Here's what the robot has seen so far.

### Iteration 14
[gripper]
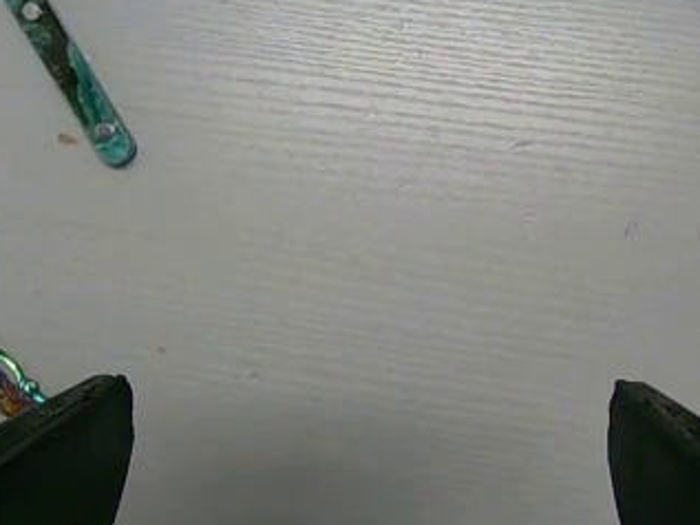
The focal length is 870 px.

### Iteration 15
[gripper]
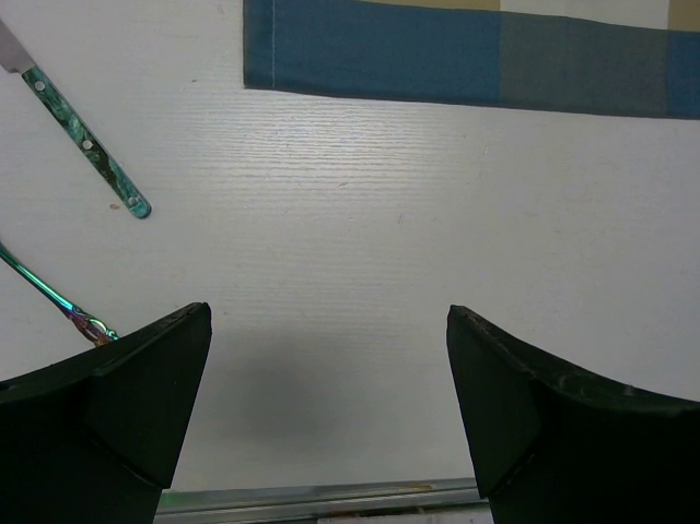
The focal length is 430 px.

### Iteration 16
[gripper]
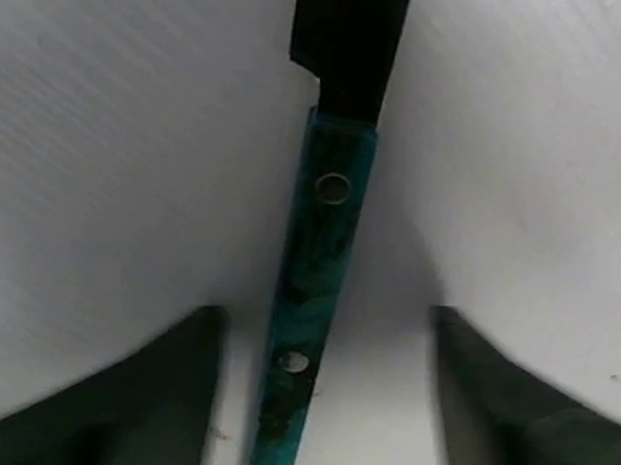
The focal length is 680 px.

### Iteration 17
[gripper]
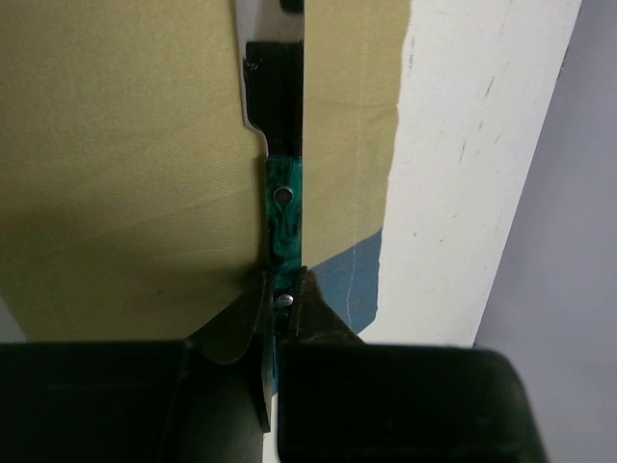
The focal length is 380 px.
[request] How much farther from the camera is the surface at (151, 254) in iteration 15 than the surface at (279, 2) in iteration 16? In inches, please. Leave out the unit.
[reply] 7.5
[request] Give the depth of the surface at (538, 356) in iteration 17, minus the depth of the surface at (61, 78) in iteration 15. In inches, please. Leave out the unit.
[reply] 10.4
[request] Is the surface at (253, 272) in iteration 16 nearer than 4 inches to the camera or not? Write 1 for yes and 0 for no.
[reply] 0
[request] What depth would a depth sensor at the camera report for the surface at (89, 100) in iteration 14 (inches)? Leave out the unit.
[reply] 11.9
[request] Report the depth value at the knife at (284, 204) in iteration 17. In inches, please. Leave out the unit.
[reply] 5.1
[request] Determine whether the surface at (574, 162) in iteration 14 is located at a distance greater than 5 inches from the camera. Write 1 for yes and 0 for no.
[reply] 1
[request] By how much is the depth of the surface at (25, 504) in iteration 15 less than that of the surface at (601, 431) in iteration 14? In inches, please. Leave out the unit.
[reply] 9.5
